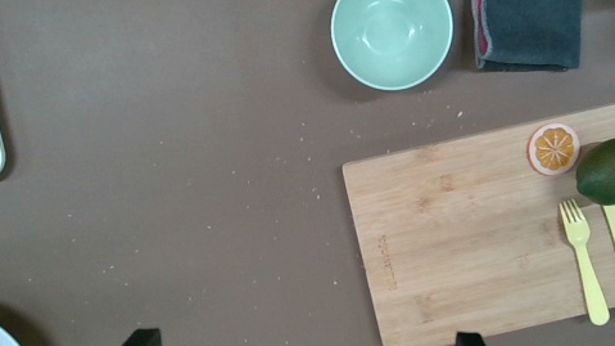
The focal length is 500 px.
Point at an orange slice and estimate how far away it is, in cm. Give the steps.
Location: (555, 142)
Opposite edges: (528, 149), (579, 149)
Apparent size = 579 - 528 = 51 px
Actual size: about 5.7 cm
Distance = focal length * actual size / apparent size = 500 * 5.7 / 51 = 55.9 cm
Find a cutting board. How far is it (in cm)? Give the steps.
Location: (466, 251)
Opposite edges: (486, 132), (529, 326)
Apparent size = sqrt((529 - 486)^2 + (326 - 132)^2) = 199 px
Actual size: about 23.7 cm
Distance = focal length * actual size / apparent size = 500 * 23.7 / 199 = 59.5 cm
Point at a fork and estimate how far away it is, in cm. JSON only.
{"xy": [578, 230], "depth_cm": 55.4}
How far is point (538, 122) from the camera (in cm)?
54.6
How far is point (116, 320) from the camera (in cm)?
59.4
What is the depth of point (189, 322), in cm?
59.5
